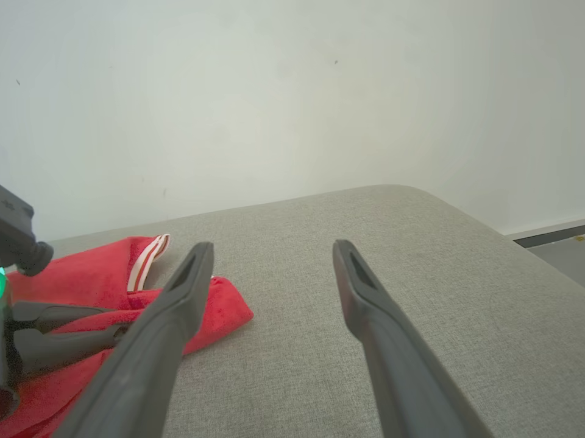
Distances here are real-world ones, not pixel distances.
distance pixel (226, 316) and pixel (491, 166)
Roughly 77.0 cm.

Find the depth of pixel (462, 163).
Roughly 72.9 cm.

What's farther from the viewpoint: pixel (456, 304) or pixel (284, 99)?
Pixel (284, 99).

